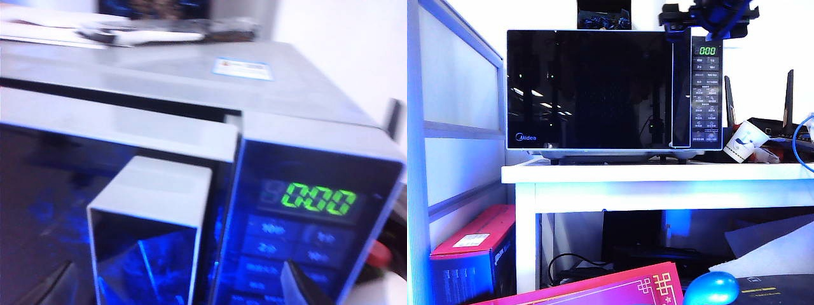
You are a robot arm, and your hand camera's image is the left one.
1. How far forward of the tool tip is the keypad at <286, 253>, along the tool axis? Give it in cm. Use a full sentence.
The fingertips would come level with the keypad at <286, 253> after a forward move of 5cm.
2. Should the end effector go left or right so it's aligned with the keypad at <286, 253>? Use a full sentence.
The lateral correction needed for the keypad at <286, 253> is to the right.
